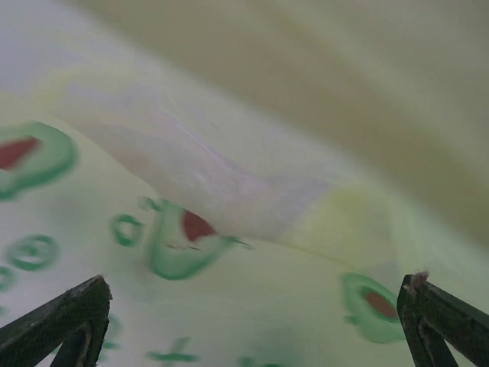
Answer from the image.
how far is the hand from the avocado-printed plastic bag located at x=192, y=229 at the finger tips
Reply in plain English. The gap from the gripper tips to the avocado-printed plastic bag located at x=192, y=229 is around 11.7 centimetres.
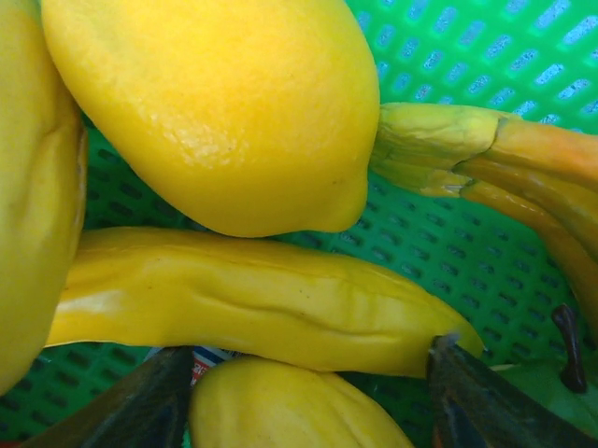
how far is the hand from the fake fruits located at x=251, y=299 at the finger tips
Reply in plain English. The gap from the gripper tips to the fake fruits located at x=251, y=299 is around 2.5 centimetres.
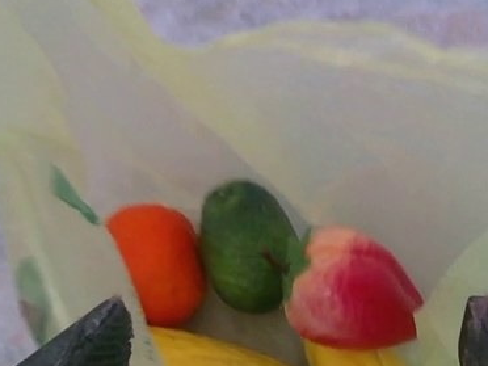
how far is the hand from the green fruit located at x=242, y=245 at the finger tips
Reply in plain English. The gap from the gripper tips to the green fruit located at x=242, y=245 is around 19.0 centimetres.
